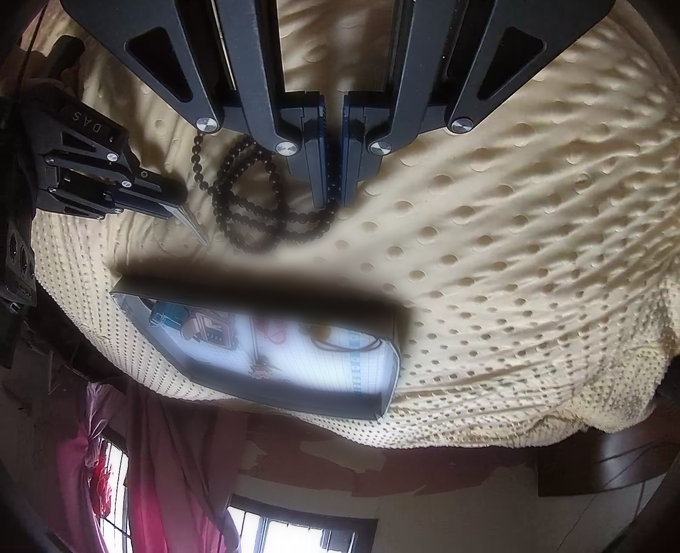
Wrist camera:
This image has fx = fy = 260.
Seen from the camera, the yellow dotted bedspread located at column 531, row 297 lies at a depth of 13.8 cm.
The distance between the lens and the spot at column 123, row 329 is 35.3 cm.
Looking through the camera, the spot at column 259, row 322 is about 24.9 cm away.
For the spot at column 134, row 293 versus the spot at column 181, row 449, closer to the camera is the spot at column 134, row 293.
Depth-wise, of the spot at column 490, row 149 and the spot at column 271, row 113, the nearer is the spot at column 271, row 113.
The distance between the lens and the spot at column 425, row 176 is 10.5 cm.
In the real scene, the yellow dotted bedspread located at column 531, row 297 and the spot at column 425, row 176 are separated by 11.4 cm, point to point.
